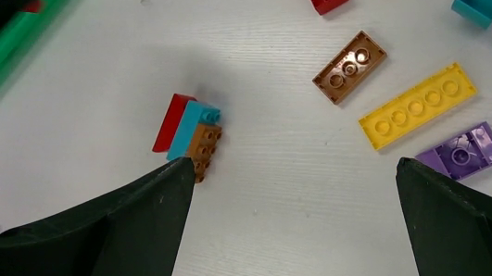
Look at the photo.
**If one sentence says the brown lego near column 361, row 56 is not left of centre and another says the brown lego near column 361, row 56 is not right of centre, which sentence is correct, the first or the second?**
the first

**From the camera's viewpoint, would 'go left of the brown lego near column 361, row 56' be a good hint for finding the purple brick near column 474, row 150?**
no

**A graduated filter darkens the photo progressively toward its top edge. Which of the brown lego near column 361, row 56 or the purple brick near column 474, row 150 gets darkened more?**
the brown lego

